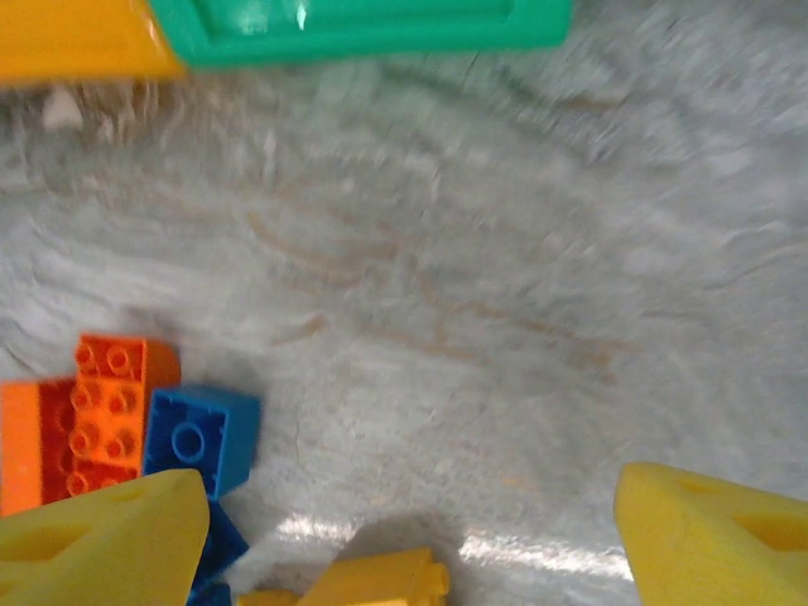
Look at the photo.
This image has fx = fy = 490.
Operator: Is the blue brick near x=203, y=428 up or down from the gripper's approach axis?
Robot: Down.
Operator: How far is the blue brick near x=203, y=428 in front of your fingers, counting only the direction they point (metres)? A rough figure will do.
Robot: ~0.06 metres.
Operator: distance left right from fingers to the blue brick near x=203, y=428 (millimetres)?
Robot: Left: 70 millimetres.
